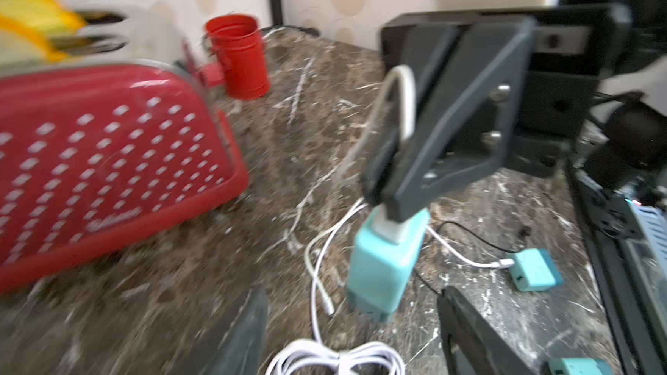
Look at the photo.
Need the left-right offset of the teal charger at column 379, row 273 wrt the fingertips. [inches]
0.5 inches right

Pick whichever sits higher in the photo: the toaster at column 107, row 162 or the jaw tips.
the toaster at column 107, row 162

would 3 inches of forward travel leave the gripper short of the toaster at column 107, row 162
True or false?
true

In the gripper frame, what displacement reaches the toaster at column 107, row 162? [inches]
8.8 inches left / 0.9 inches down / 5.6 inches forward

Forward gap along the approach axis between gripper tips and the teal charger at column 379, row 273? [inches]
0.4 inches

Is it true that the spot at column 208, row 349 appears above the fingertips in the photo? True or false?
false

